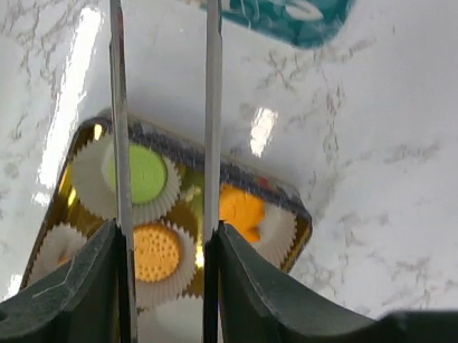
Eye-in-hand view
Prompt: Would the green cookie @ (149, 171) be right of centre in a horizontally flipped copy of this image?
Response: yes

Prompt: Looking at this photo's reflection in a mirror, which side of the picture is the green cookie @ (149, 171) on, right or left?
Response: right

